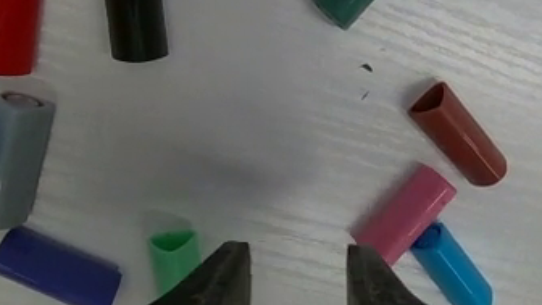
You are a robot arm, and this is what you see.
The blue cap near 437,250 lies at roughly 17.8 cm from the camera.
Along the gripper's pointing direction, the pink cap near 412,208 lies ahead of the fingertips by 2.4 cm.
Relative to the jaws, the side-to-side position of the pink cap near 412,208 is 3.1 cm right.
